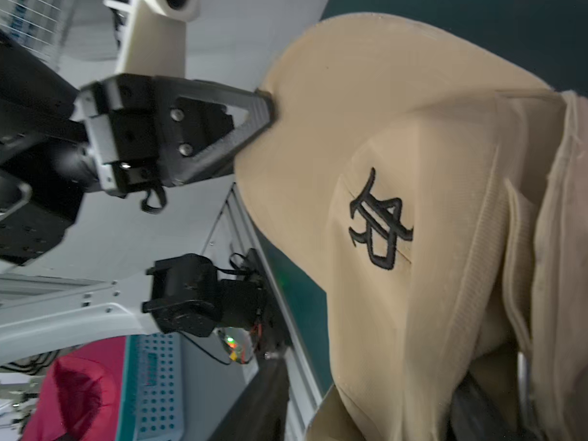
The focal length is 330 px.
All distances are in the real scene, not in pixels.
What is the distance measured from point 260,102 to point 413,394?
6.75 inches

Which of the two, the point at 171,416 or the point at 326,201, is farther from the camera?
the point at 171,416

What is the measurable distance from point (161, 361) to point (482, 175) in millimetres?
782

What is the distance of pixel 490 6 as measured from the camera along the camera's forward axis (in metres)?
0.28

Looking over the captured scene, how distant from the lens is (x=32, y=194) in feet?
0.87

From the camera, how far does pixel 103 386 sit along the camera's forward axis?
0.71 meters

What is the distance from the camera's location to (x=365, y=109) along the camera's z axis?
0.17 m

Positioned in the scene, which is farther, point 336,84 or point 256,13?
point 256,13

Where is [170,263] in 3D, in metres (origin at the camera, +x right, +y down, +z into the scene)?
(-0.146, 0.047, 0.443)

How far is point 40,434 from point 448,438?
86.0 centimetres

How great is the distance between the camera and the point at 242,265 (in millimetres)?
601

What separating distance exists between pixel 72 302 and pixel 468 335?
1.419 ft

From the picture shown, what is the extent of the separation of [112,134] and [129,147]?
1.1 cm

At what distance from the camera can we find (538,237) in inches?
2.72

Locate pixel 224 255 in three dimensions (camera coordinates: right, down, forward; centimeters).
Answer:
(-13.0, 6.3, 69.3)

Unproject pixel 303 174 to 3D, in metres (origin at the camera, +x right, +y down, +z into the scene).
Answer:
(0.008, -0.027, 0.204)

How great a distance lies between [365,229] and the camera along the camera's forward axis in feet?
0.52

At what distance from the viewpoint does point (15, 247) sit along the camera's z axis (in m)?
0.30

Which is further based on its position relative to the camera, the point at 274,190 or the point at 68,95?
the point at 68,95

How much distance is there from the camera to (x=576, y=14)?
212 mm

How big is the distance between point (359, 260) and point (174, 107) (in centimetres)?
14.7

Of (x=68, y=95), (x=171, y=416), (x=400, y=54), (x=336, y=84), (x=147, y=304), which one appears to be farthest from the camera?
(x=171, y=416)

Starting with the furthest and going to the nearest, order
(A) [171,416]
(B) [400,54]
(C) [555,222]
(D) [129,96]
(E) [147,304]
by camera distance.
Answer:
(A) [171,416]
(E) [147,304]
(D) [129,96]
(B) [400,54]
(C) [555,222]
